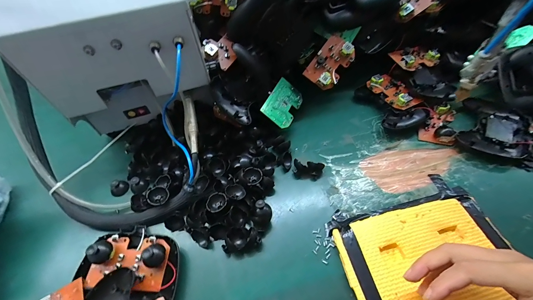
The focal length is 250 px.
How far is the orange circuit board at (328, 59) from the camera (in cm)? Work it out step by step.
Opposite edges: (348, 41), (316, 84)
Actual size ≈ 9.3 cm
Apparent size = √((348 − 316)² + (84 − 41)²) = 54 px
Depth = focal length × actual size ÷ apparent size = 250 × 9.3 ÷ 54 = 43.1 cm
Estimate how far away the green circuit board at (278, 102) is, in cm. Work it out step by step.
Opposite edges: (295, 88), (272, 120)
Actual size ≈ 6.8 cm
Apparent size = √((295 − 272)² + (120 − 88)²) = 39 px
Depth = focal length × actual size ÷ apparent size = 250 × 6.8 ÷ 39 = 43.6 cm
